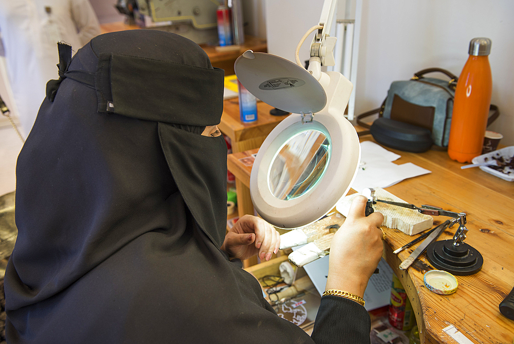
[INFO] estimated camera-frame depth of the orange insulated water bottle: 91 centimeters
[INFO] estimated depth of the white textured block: 78 centimeters
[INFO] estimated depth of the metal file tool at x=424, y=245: 72 centimeters
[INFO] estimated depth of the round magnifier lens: 70 centimeters
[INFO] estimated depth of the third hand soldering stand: 69 centimeters
